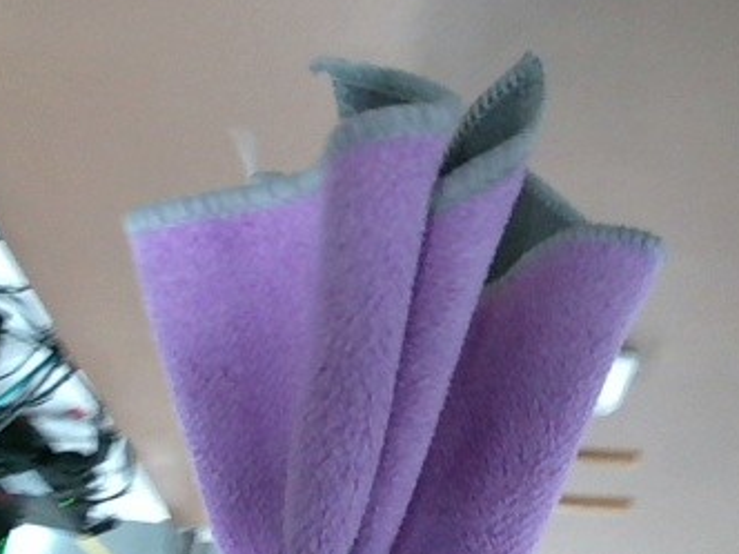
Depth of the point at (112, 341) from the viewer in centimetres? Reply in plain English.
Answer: Approximately 88.3 centimeters.
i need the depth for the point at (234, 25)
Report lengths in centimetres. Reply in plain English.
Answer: 54.4 centimeters.
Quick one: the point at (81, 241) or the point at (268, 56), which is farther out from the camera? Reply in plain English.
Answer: The point at (81, 241) is further away.
